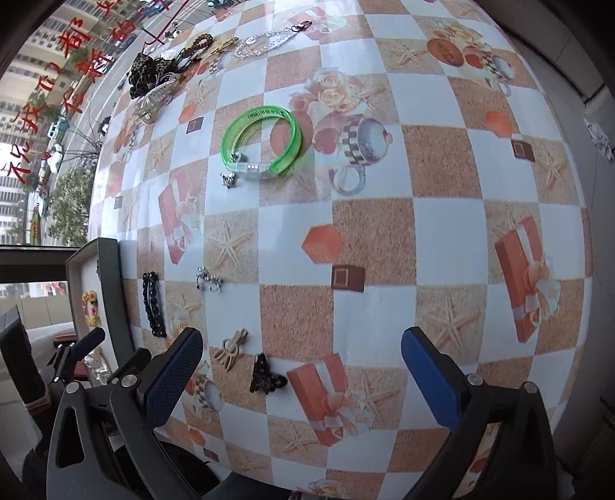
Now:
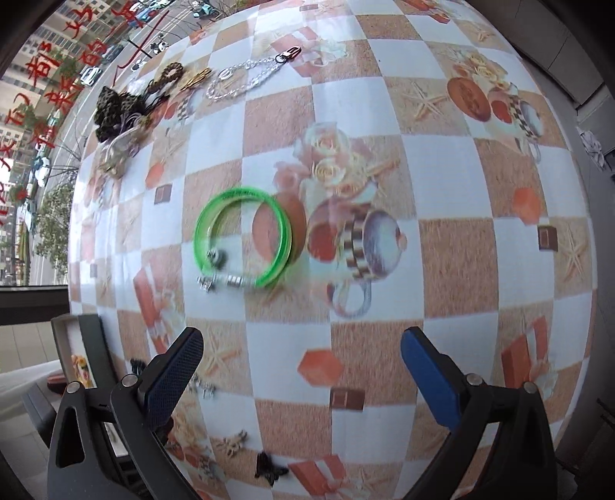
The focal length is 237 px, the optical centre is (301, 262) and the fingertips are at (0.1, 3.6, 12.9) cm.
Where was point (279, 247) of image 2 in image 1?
[290, 141]
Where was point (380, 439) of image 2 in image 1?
[383, 330]
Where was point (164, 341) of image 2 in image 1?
[180, 245]
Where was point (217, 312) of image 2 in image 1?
[234, 204]
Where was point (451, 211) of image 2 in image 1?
[428, 121]
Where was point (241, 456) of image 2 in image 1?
[239, 366]
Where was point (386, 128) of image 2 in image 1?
[375, 69]
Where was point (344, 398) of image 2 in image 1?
[345, 276]
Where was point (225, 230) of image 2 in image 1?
[247, 141]
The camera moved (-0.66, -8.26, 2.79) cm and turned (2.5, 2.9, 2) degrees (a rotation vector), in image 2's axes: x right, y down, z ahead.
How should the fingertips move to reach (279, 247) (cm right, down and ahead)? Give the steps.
Match in image 1: (290, 141)
Lens distortion: too large to triangulate
Depth ≈ 15.3 cm
Right of the camera = (x − centre x) × depth ÷ focal length = (279 − 301) × 15.3 ÷ 237 = -1.4 cm
Down from the camera = (y − centre y) × depth ÷ focal length = (247 − 262) × 15.3 ÷ 237 = -1.0 cm
Offset = (right, down, depth) − fingertips = (-1.4, -1.0, 15.3) − (0.1, 3.6, 12.9) = (-1.5, -4.6, 2.4) cm
If I closed now, would that point be between the fingertips? no
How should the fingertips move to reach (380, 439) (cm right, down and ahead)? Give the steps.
Match in image 1: (383, 330)
Lens distortion: too large to triangulate
Depth ≈ 14.1 cm
Right of the camera ≈ 6.3 cm
Down from the camera ≈ 14.0 cm
Offset = (right, down, depth) − fingertips = (6.3, 14.0, 14.1) − (0.1, 3.6, 12.9) = (6.2, 10.4, 1.2) cm
If I closed now, would that point be between the fingertips? no
